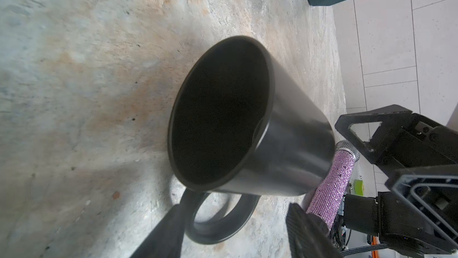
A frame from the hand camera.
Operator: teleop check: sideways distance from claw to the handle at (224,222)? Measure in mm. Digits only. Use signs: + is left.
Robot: 10
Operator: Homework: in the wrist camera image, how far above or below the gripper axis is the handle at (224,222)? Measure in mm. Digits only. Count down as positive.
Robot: 53
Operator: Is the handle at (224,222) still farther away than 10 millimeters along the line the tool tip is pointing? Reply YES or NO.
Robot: YES
